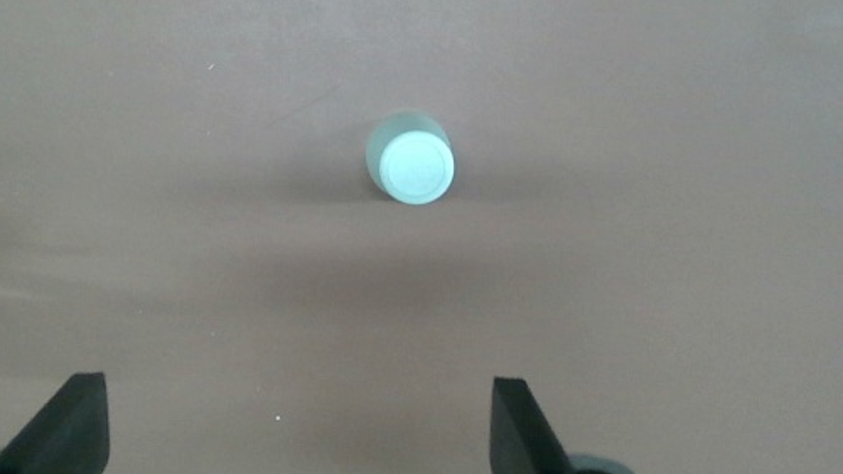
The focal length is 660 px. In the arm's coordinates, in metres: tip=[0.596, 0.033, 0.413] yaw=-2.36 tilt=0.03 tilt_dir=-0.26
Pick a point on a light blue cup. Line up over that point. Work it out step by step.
Light blue cup: pixel (410, 157)
Spot straight below the gripper: (341, 182)
Gap right in the picture ≈ 0.054 m
Gap up in the picture ≈ 0.028 m
Picture right, in the arm's axes = (cos(yaw), sin(yaw)) = (cos(-2.36), sin(-2.36)) = (-0.710, -0.704)
Picture up, in the arm's axes = (-sin(yaw), cos(yaw)) = (0.704, -0.710)
Move = gap right * picture right + gap up * picture up = 0.054 * (-0.710, -0.704) + 0.028 * (0.704, -0.710) = (-0.019, -0.058) m
Target = tip + move = (0.596, 0.033) + (-0.019, -0.058) = (0.577, -0.025) m
Length of the move = sqrt((-0.019)^2 + (-0.058)^2) = 0.061 m
Lined up already (within 0.02 m)? 0.061 >= 0.02, so no
